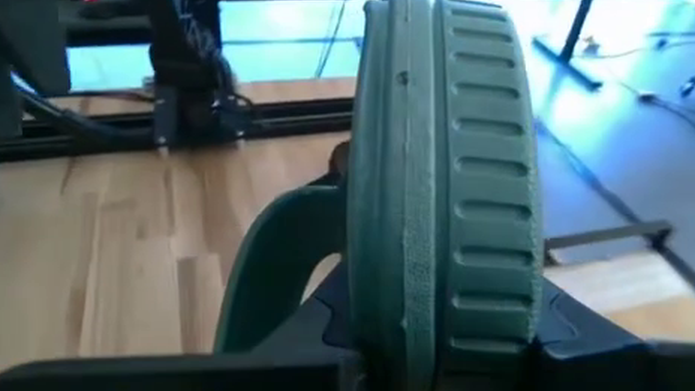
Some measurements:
Pixel (670,111) and pixel (683,337): which one is nearer to the camera? -> pixel (683,337)
I need to know: is pixel (60,270) over 300 millimeters from the camera? -> yes
Depth-wise, pixel (498,250) or pixel (198,132): which comes first? -> pixel (498,250)
How far are pixel (670,111) and pixel (60,270) from each other? Measure in mm. Roughly is fine. -> about 3668 millimeters
Guess how far pixel (578,138) is from the lens. Measure in mm. Roughly is fine. -> about 2761 millimeters
